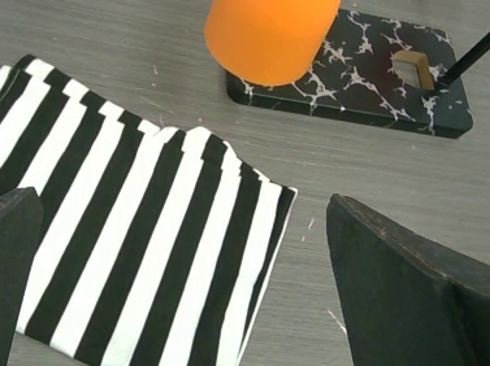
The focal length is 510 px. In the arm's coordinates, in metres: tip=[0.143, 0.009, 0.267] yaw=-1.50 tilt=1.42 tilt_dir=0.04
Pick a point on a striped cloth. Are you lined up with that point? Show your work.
Striped cloth: at (161, 229)
Going straight down, the gripper lands at: (116, 342)
Offset right in the image ~ 0.030 m
Offset up in the image ~ 0.088 m
Image right, in the arm's axes = (cos(yaw), sin(yaw)) = (cos(-1.50), sin(-1.50)) = (0.071, -0.997)
Image up, in the arm's axes = (-sin(yaw), cos(yaw)) = (0.997, 0.071)
Move = offset right * image right + offset up * image up = 0.030 * (0.071, -0.997) + 0.088 * (0.997, 0.071) = (0.090, -0.024) m
Target = tip + move = (0.143, 0.009) + (0.090, -0.024) = (0.233, -0.015) m
Distance to move = sqrt(0.090**2 + (-0.024)**2) = 0.093 m
Lined up (within 0.02 m)? 0.093 >= 0.02, so no
